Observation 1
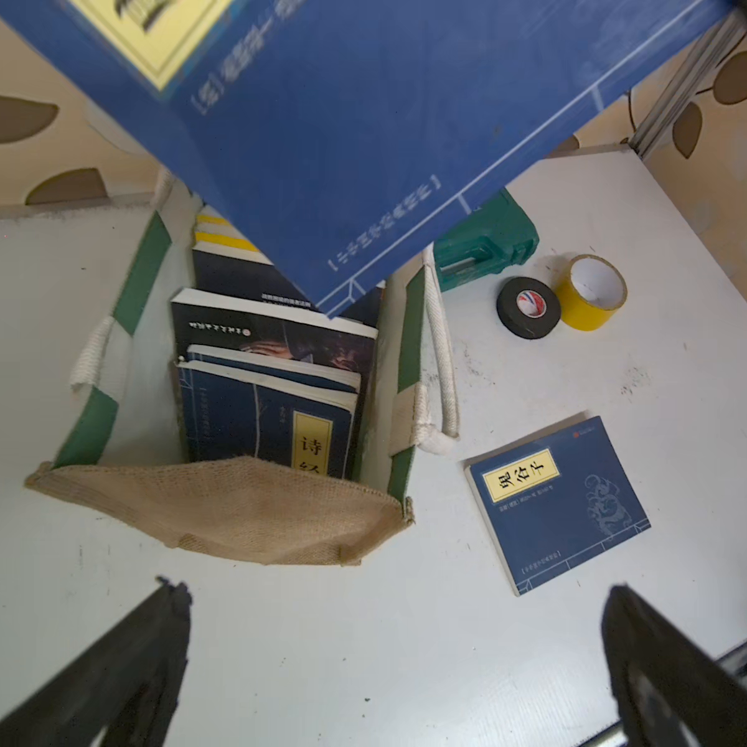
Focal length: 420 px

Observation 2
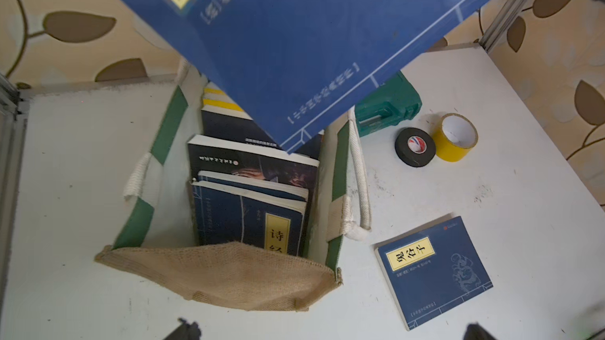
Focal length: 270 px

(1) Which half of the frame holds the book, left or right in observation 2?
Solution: Right
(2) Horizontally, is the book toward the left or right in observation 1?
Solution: Right
